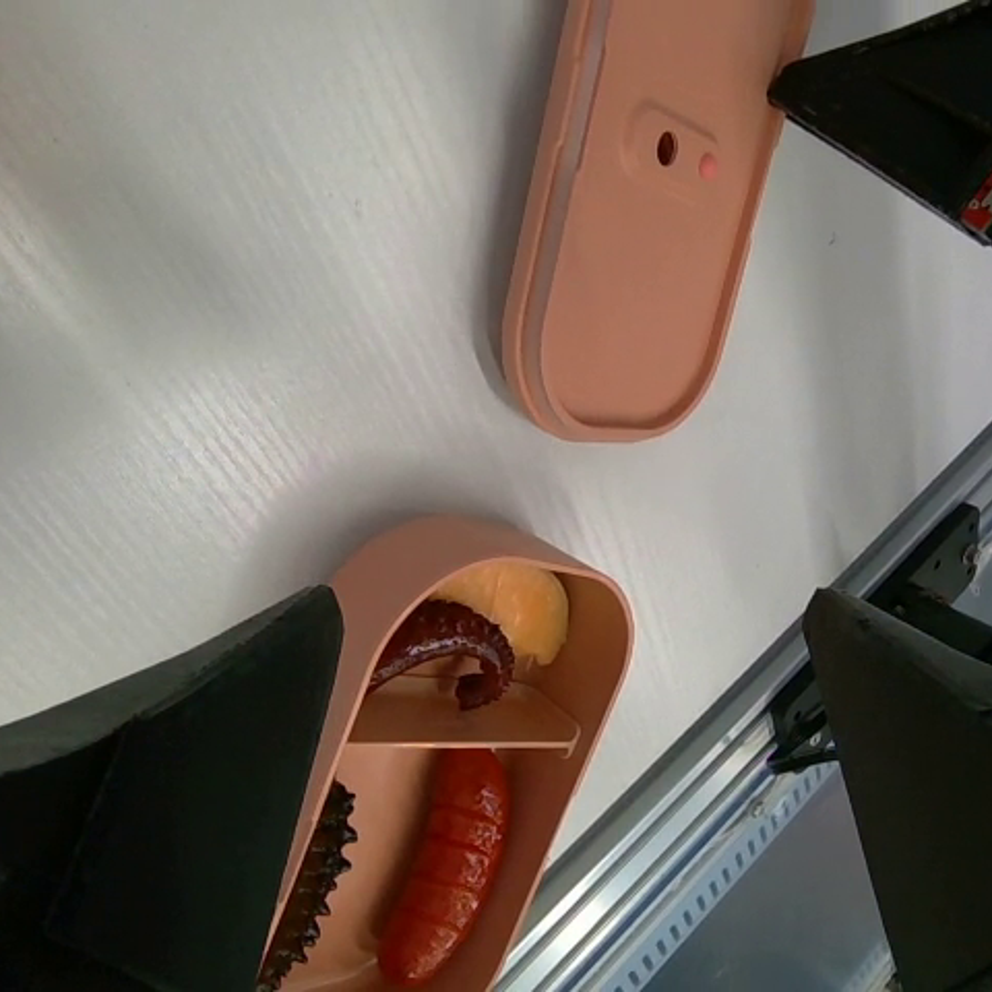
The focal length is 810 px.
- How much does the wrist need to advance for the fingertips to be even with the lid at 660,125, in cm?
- Still 16.5 cm.
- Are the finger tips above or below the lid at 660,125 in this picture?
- The finger tips appear below the lid at 660,125 in the picture.
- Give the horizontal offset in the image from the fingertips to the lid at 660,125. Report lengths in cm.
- Just about 2.3 cm to the right.
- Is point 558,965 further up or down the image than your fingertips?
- Point 558,965 is further down in the image.
